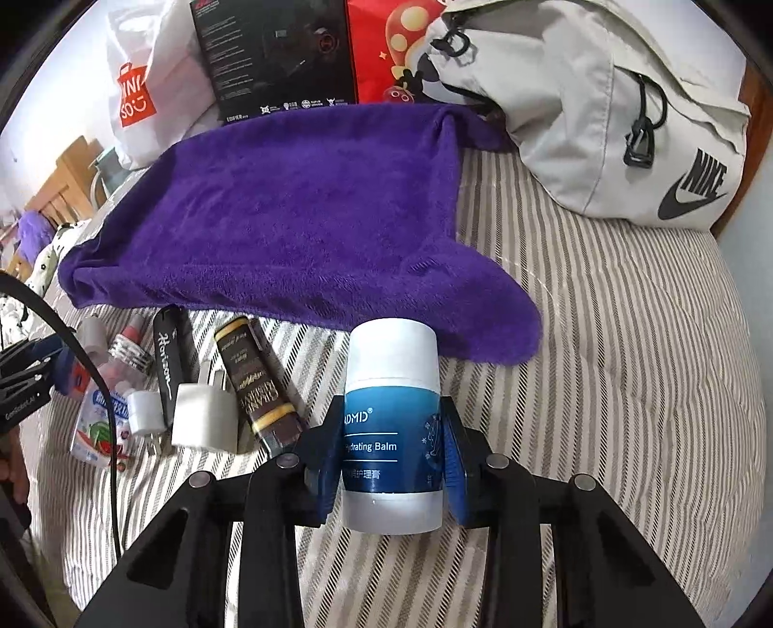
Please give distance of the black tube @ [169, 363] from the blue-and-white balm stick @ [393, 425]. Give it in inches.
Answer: Around 5.2 inches
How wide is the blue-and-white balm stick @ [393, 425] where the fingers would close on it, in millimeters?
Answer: Around 33 millimeters
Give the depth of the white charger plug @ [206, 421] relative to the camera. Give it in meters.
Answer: Around 0.102 meters
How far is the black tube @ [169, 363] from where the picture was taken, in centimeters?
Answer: Around 13.1 centimeters
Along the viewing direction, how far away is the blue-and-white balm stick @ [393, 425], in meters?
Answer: Around 0.089 meters
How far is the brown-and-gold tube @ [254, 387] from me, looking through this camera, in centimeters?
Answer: Around 12.4 centimeters
